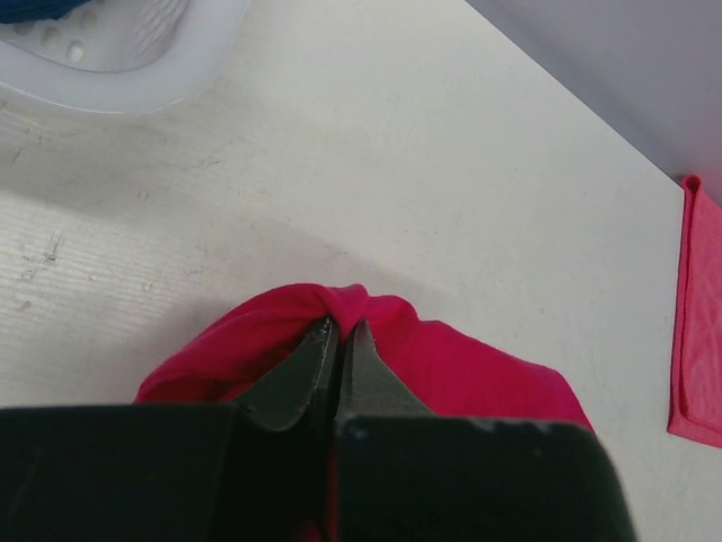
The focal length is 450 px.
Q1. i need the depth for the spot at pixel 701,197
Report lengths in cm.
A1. 53.7 cm

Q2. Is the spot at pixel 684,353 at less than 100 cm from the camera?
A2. Yep

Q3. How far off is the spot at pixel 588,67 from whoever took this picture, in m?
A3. 0.411 m

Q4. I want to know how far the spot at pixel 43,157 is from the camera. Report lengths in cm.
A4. 19.0 cm

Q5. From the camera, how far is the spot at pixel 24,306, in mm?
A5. 182 mm

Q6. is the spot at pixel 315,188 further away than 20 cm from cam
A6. Yep

